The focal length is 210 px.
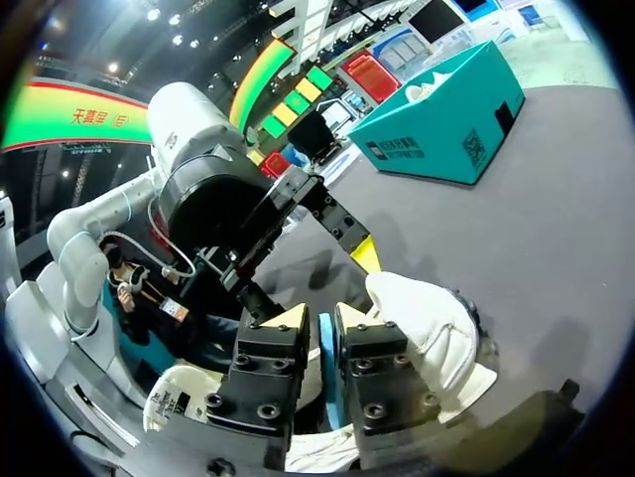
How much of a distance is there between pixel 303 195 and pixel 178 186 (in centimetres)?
8.7

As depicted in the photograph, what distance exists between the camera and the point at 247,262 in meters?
0.187

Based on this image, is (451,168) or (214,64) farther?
(214,64)

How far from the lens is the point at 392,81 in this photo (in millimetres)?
5785

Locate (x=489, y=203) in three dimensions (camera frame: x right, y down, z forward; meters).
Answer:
(0.207, -0.031, 0.198)

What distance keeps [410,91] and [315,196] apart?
505 millimetres

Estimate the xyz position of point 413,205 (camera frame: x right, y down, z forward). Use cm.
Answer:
(15.6, -4.0, 33.6)

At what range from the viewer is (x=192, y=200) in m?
0.107

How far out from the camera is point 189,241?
0.127 m

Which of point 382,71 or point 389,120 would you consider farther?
point 382,71

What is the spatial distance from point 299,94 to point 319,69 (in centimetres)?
132.8

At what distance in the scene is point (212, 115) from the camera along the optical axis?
6.99 inches

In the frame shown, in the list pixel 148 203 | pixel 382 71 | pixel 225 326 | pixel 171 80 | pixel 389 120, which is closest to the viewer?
pixel 389 120

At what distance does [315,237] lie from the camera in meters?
0.606

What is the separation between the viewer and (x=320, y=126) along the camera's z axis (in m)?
6.340

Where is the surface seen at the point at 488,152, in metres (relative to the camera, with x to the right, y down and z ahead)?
(0.249, -0.114, 0.226)

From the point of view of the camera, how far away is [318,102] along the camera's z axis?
663.0cm

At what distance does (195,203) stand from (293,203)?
0.073 metres

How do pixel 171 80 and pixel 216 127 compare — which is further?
pixel 171 80

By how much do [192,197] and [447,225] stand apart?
0.904 ft

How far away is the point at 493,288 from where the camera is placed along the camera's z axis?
5.40 inches

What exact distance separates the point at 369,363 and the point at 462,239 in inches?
8.14

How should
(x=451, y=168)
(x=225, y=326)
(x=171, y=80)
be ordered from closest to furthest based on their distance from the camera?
(x=451, y=168) → (x=225, y=326) → (x=171, y=80)
